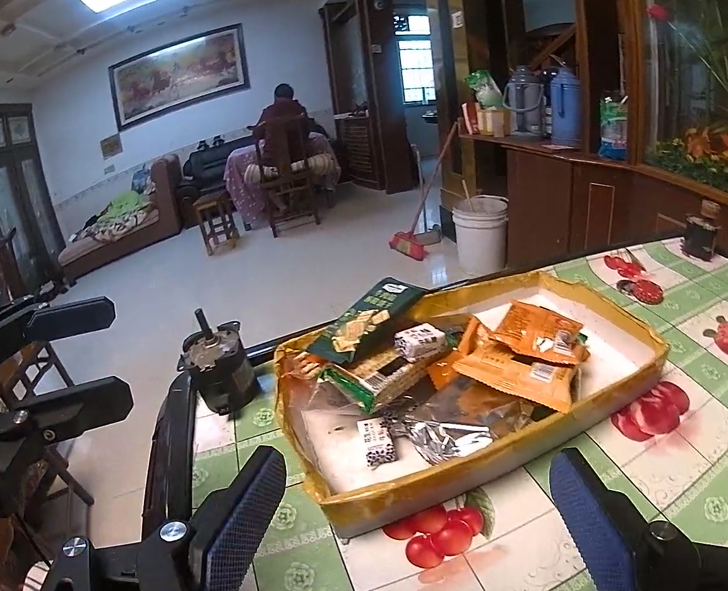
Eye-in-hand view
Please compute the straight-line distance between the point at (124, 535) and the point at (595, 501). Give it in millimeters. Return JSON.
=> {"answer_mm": 1502}
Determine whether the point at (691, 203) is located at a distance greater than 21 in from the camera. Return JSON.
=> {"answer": true}
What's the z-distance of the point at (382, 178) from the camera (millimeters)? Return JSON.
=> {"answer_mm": 3875}
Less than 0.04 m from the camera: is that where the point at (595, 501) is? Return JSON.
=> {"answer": false}
